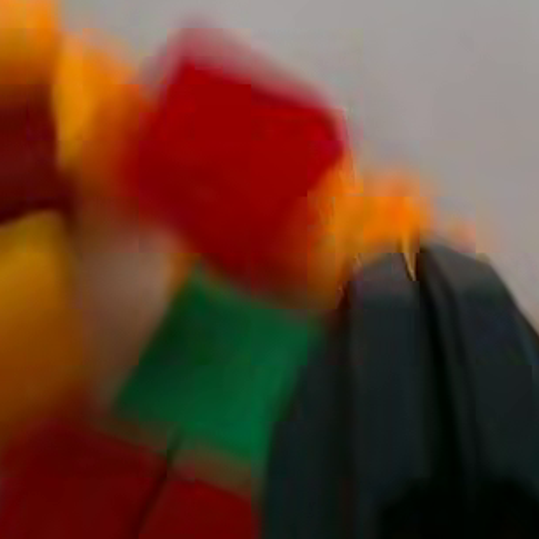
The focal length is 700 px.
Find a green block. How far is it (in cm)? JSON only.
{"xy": [201, 387], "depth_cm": 12.0}
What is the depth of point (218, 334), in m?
0.127
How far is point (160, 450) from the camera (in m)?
0.113
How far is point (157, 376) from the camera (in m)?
0.120
